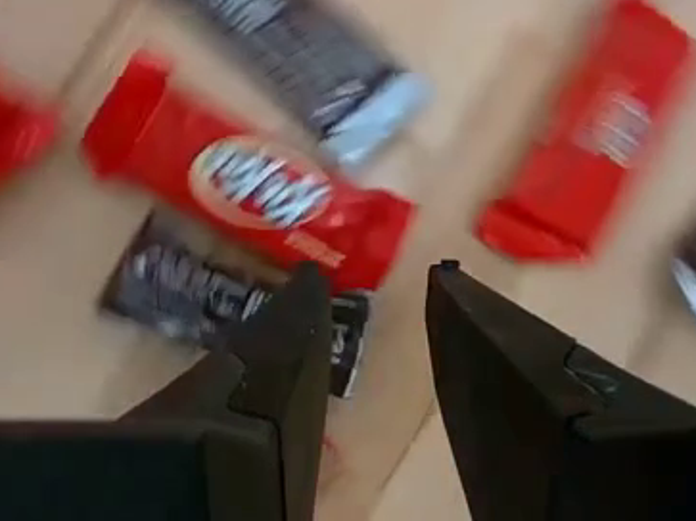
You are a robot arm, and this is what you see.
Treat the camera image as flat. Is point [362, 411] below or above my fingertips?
Point [362, 411] appears below the fingertips in the camera image.

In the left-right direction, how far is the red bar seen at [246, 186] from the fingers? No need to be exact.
31 mm to the left, roughly.

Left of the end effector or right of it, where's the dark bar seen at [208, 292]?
That's left.

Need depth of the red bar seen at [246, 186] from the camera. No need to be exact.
The depth is 167 mm.

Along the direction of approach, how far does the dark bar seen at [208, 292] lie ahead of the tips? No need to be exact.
Around 51 mm forward.

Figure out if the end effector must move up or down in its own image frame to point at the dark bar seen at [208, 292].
It's down.

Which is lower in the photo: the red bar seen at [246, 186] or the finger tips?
In the photo, the finger tips appear lower than the red bar seen at [246, 186].

